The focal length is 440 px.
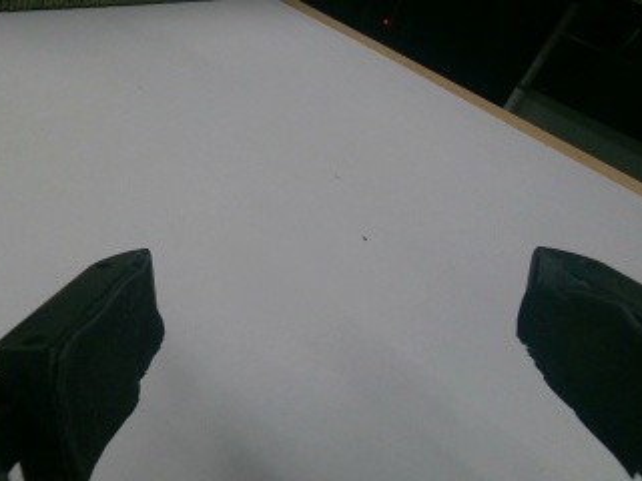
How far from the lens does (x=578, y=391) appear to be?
8.0 cm

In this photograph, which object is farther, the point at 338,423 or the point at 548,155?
the point at 548,155

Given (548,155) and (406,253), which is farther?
(548,155)

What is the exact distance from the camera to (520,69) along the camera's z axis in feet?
4.91

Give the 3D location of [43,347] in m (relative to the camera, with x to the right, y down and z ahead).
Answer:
(-0.038, 0.015, 0.057)

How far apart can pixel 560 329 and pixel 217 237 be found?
142 mm

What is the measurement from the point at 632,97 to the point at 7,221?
1.77 m

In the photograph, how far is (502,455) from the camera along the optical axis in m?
0.16

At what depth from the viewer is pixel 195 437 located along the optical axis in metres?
0.13

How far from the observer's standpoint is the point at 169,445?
0.12 metres

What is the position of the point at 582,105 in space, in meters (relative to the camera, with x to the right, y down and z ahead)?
(0.884, -0.458, 1.505)

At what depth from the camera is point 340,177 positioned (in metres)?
0.26

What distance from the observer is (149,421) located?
12.8 centimetres

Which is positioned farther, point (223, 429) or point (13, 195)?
point (13, 195)

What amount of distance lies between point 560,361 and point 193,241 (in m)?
0.14

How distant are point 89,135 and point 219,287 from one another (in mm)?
113

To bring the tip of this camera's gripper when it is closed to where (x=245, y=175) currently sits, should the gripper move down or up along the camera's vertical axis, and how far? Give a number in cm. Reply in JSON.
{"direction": "up", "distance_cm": 4.3}

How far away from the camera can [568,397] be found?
0.08 m

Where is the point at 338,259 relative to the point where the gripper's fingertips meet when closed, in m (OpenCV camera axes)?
(0.004, 0.000, 0.093)

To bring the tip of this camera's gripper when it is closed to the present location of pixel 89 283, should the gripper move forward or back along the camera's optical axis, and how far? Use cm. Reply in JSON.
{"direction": "back", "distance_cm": 3.7}

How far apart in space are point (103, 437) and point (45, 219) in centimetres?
13.2

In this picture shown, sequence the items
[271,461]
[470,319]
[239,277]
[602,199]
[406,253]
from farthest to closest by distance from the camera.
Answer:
[602,199], [406,253], [470,319], [239,277], [271,461]

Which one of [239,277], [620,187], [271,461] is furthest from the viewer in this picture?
[620,187]

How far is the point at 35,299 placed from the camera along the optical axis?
14.4 cm

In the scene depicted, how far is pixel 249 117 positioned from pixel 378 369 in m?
0.18

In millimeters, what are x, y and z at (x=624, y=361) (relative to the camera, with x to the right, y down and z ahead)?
(48, 19, 71)

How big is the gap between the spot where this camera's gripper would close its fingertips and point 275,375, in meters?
0.06
